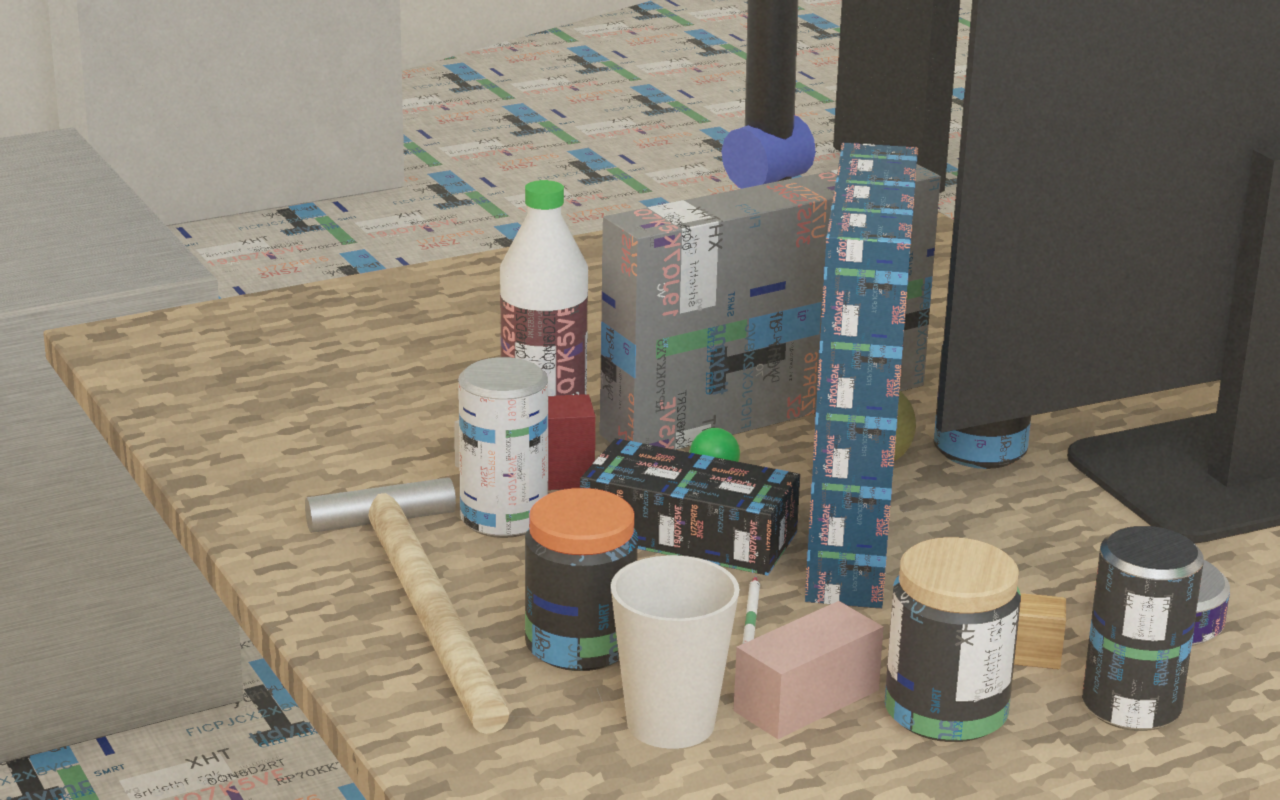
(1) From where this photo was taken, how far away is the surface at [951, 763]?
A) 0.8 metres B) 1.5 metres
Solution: B) 1.5 metres
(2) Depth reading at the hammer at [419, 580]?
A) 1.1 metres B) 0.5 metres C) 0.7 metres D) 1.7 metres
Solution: D) 1.7 metres
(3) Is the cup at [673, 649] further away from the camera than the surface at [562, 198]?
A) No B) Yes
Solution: A) No
